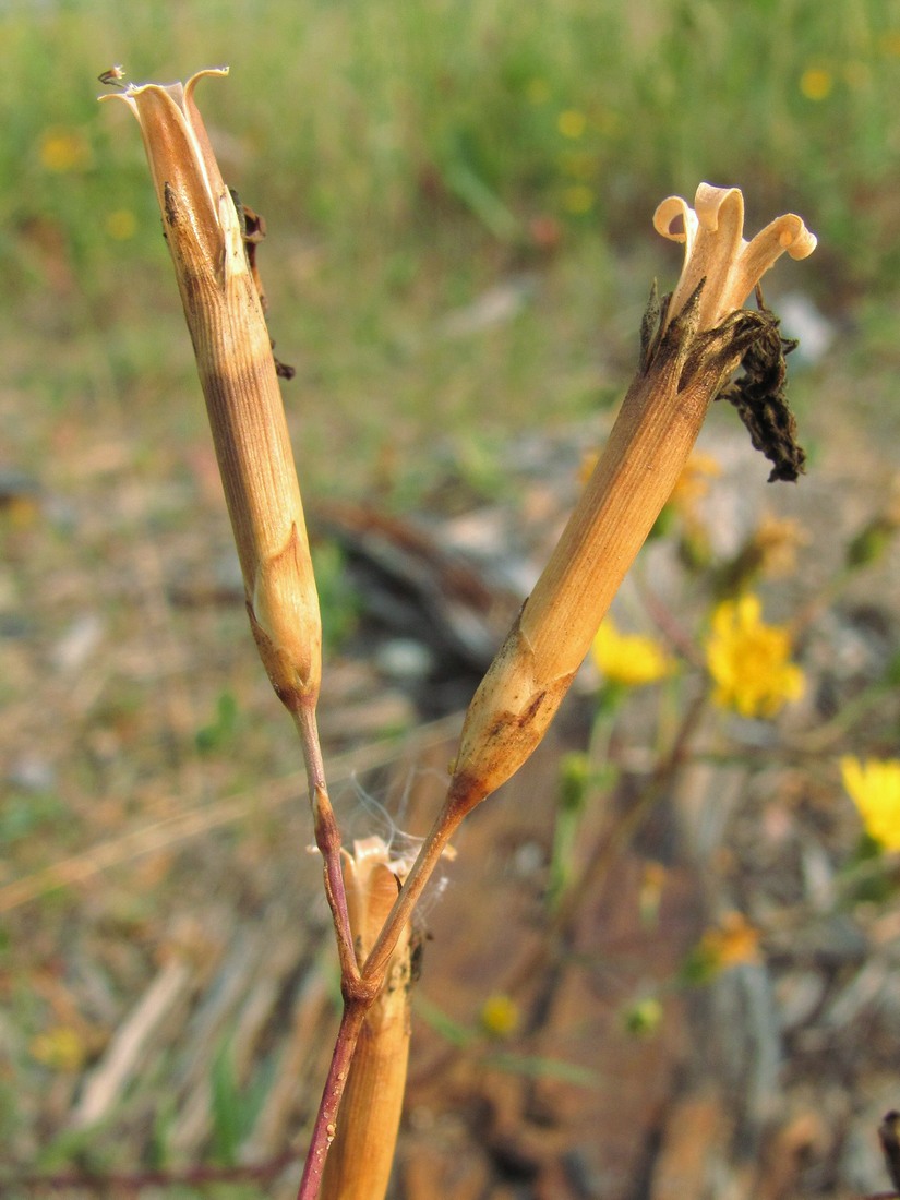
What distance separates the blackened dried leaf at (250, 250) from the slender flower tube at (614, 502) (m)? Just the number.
0.014
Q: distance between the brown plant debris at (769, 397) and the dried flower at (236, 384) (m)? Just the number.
0.017
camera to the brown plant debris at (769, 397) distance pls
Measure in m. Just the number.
0.045
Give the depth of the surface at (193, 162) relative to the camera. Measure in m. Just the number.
0.042
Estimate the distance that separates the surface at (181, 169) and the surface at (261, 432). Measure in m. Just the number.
0.008
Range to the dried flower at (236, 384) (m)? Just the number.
0.042
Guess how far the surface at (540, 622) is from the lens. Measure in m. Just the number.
0.042
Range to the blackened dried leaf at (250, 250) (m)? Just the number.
0.044
